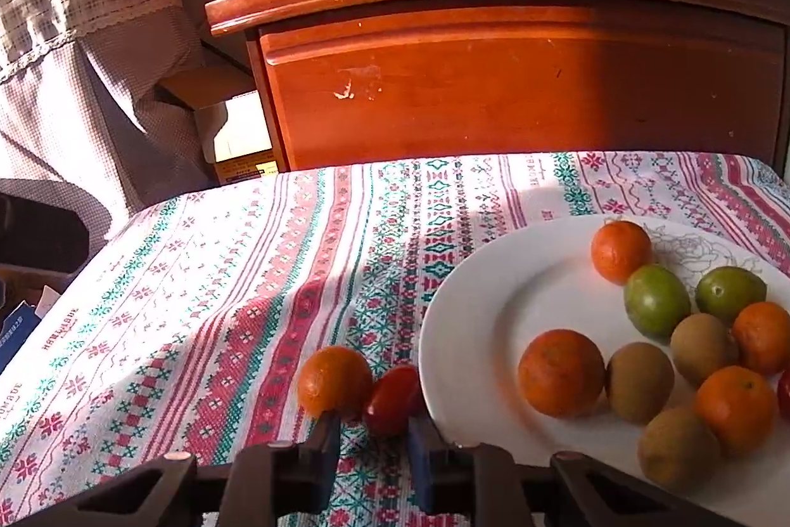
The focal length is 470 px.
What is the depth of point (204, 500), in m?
0.09
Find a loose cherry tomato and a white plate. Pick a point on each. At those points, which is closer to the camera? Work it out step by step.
Loose cherry tomato: pixel (393, 400), depth ≈ 16.5 cm
White plate: pixel (477, 324), depth ≈ 19.7 cm
Compare the depths: 16.5 < 19.7
Closer: loose cherry tomato
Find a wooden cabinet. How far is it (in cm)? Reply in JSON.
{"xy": [521, 70], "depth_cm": 30.0}
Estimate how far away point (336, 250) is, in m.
0.28
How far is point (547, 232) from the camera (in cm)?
24.1
